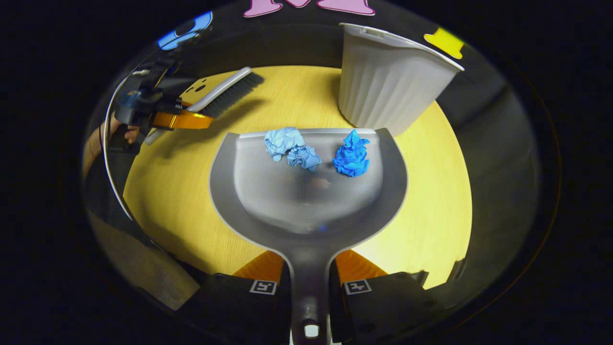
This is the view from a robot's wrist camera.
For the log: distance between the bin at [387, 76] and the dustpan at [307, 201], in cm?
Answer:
About 18.3 cm
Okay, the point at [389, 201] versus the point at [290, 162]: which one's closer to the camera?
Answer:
The point at [389, 201]
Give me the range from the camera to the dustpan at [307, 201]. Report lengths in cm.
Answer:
About 17.0 cm
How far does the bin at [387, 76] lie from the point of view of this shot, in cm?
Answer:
About 11.3 cm
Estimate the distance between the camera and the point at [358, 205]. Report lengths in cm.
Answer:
About 16.2 cm
